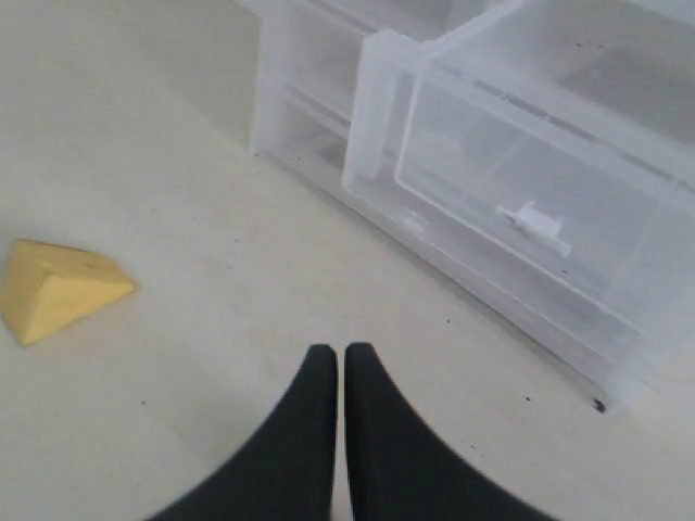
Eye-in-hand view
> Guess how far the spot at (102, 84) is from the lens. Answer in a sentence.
The distance from the camera to the spot at (102, 84) is 523mm.
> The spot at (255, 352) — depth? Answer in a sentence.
Along the camera's viewing axis, the spot at (255, 352) is 325mm out.
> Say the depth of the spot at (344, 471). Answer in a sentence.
Looking through the camera, the spot at (344, 471) is about 103mm away.
